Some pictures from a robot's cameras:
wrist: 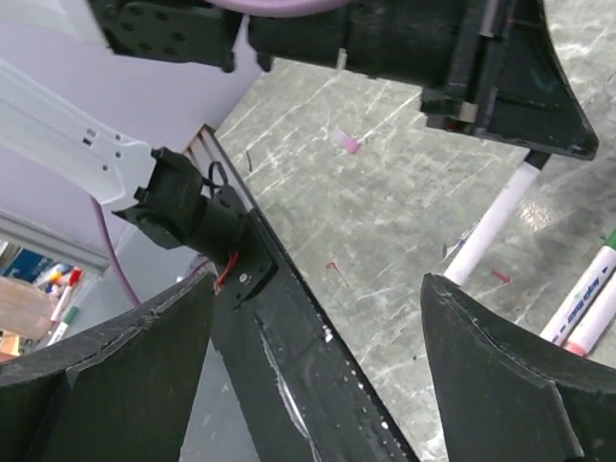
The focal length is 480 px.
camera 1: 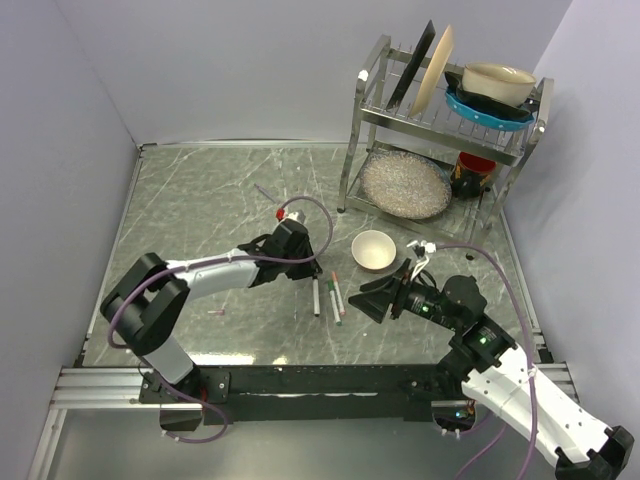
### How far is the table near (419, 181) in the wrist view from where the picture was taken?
42.5cm

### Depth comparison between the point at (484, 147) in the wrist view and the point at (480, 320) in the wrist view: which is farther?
The point at (484, 147) in the wrist view

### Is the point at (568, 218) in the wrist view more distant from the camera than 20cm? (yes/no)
Yes

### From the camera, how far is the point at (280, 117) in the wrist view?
65.0cm

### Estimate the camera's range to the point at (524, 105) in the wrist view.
25.5cm

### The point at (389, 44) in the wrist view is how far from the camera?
24.3cm

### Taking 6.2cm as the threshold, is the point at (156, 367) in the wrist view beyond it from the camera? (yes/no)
Yes

